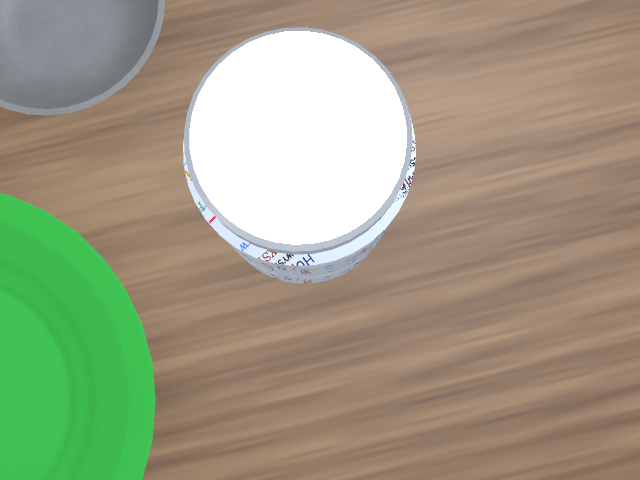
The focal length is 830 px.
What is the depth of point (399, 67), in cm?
40.6
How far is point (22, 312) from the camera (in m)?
0.389
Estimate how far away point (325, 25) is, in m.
0.408
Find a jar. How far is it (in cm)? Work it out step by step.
Location: (299, 152)
Opposite edges: (228, 242), (370, 53)
Apparent size = sqrt((370 - 228)^2 + (242 - 53)^2) = 236 px
True size: about 7.9 cm
Depth = focal length * true size / apparent size = 830 * 7.9 / 236 = 27.8 cm
